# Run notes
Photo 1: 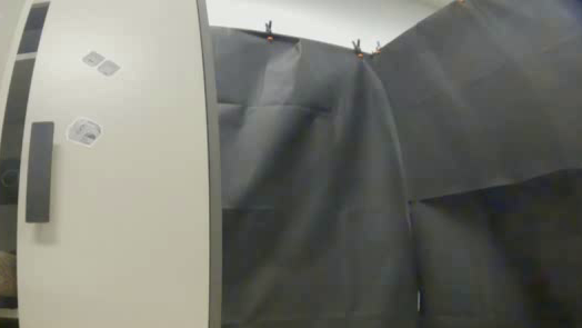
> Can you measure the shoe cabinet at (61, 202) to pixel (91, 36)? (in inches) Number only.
12.1
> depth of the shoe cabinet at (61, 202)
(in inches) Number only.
14.3
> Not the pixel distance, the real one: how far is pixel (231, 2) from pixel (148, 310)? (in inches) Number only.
54.5
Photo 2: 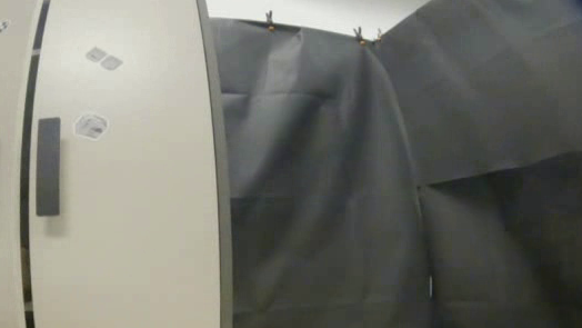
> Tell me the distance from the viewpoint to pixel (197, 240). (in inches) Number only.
17.3
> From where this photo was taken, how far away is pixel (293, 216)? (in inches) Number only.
42.2
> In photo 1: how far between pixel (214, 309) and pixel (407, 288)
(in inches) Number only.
35.6
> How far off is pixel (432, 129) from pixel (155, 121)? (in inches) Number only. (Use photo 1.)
37.4
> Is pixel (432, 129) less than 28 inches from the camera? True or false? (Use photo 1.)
false
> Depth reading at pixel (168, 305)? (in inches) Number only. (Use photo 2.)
15.4
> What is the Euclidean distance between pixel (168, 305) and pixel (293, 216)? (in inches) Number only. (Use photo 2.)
27.5
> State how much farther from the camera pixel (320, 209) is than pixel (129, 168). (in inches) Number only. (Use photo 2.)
27.0
